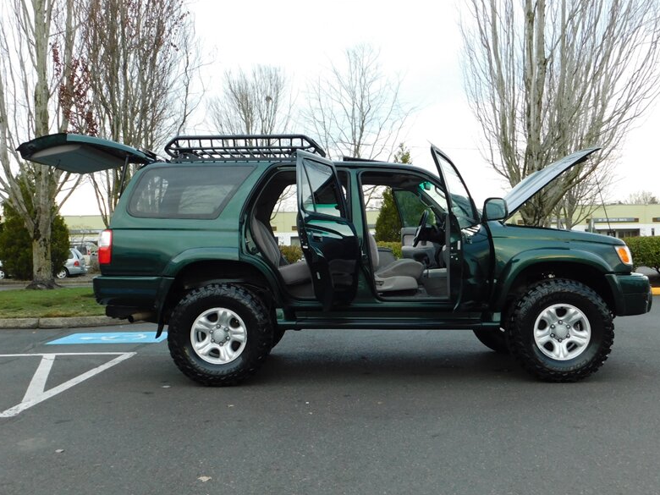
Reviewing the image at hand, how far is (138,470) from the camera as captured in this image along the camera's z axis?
306 centimetres

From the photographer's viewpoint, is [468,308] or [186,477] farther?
[468,308]

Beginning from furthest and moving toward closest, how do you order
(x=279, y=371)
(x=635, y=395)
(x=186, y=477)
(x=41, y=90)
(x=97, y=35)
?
(x=41, y=90) > (x=97, y=35) > (x=279, y=371) > (x=635, y=395) > (x=186, y=477)

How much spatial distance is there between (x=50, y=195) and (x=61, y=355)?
8.96 metres

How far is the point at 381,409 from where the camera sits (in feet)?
13.6

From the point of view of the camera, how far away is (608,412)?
397 cm

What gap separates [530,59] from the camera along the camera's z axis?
1242cm

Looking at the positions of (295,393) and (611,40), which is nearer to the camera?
(295,393)

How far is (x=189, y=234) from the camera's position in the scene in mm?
4906

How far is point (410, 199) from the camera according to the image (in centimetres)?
583

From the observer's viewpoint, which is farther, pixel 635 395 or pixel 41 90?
pixel 41 90

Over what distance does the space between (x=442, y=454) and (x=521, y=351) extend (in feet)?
5.93

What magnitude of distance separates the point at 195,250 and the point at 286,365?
1630 mm

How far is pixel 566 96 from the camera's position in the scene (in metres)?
12.4

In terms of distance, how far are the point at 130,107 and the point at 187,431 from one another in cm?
970

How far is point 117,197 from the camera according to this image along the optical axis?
486 inches

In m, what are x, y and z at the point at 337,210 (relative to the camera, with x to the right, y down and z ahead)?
(0.06, -0.32, 4.87)

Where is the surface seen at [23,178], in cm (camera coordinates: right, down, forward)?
(-803, -182, 1477)

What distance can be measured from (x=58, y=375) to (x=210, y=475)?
122 inches

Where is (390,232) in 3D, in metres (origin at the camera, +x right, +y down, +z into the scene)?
(1.99, -0.50, 18.53)

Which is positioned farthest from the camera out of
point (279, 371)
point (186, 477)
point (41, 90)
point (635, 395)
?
point (41, 90)

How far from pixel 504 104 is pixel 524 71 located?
3.10 feet

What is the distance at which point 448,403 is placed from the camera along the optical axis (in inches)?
168
